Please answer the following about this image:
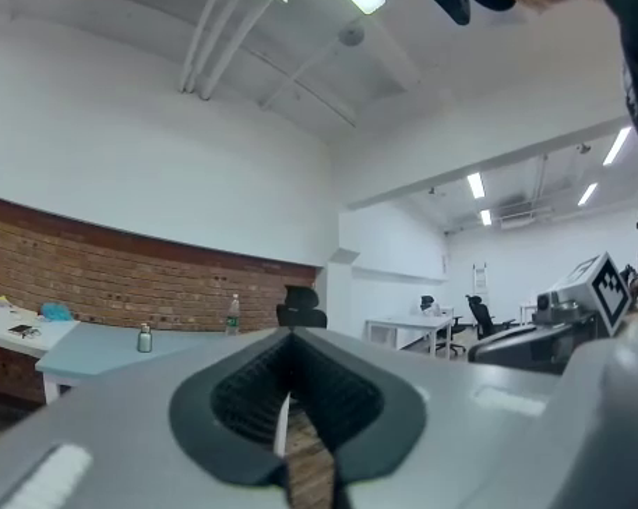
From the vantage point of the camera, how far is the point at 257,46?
131.4 centimetres

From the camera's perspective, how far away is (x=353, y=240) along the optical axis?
2.32 metres

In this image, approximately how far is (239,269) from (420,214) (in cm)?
437.7

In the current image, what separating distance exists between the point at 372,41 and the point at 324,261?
7.117 ft

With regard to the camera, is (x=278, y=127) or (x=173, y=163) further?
(x=278, y=127)

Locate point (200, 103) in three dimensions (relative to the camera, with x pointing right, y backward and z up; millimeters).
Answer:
(-1010, -1394, 1304)

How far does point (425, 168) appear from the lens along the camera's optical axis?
5.588 feet

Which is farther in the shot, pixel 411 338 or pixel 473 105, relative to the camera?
pixel 411 338

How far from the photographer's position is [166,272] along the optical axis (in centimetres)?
130.0

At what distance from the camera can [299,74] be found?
152.1 cm

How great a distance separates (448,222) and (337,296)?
4.70 m

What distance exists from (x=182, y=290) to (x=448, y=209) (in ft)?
17.62

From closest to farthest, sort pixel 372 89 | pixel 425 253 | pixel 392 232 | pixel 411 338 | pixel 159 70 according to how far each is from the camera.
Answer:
1. pixel 159 70
2. pixel 372 89
3. pixel 392 232
4. pixel 411 338
5. pixel 425 253

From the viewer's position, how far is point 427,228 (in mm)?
4930

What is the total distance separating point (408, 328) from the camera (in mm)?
2455

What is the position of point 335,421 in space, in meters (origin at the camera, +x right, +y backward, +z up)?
(0.008, -0.078, -0.069)

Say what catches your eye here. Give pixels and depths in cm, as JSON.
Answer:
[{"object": "small bottle", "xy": [144, 340], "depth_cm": 82.4}]

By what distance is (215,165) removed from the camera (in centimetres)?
149.7
